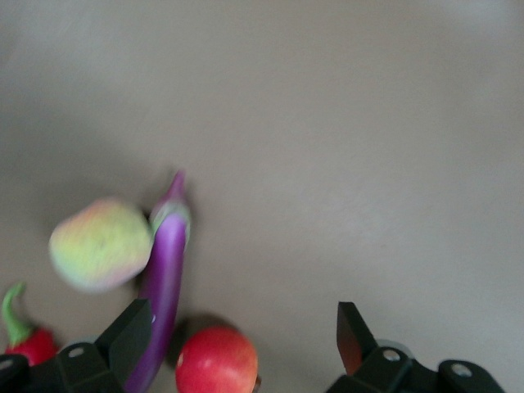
<question>If I'm the end effector, what's the offset to the yellow-green fruit at <101, 246> from my fingertips?
A: left by 11.6 centimeters, then up by 2.0 centimeters, then forward by 8.2 centimeters B: right by 11.6 centimeters, then up by 2.0 centimeters, then forward by 8.2 centimeters</question>
<answer>A</answer>
<question>Figure out if the end effector must move up or down in its own image frame to point at the purple eggplant at <169, 219>.
A: down B: up</question>
<answer>B</answer>
<question>Compared with the jaws, is the red chili pepper at <31, 341> on the left or the right?
A: left B: right</question>
<answer>A</answer>
<question>Looking down from my wrist, is the purple eggplant at <169, 219> off to my left?
A: Yes B: No</question>
<answer>A</answer>
